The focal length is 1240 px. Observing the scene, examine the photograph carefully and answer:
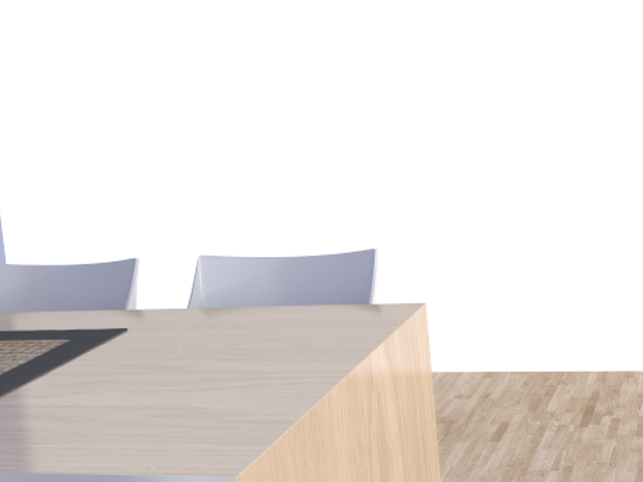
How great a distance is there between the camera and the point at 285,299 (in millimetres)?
2900

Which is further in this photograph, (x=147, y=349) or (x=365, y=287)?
(x=365, y=287)

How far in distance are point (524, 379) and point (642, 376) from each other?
0.41 m

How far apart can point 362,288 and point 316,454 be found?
0.97 meters

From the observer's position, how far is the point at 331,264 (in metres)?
2.85

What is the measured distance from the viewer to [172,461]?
166 cm

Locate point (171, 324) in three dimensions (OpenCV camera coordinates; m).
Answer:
(-0.30, 0.17, 2.53)

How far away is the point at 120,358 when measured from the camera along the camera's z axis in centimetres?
227

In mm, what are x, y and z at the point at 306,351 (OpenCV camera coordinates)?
(-26, 194, 2194)

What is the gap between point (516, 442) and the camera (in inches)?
150

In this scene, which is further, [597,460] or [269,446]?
[597,460]

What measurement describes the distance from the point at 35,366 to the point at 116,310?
18.9 inches

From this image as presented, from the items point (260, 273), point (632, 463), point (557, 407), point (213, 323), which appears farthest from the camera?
point (557, 407)

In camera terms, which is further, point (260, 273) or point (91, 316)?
point (260, 273)

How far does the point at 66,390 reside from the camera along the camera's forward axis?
6.84 feet

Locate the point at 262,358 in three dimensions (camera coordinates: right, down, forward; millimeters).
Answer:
(-103, 205, 2176)

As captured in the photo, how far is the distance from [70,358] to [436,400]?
224 cm

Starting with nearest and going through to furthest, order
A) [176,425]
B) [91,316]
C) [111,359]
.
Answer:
[176,425] → [111,359] → [91,316]

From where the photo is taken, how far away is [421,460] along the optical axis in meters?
2.42

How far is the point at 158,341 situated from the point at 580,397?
2209mm

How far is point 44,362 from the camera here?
2284mm

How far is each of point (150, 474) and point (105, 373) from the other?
1.91ft

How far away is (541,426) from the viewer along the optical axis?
394 cm
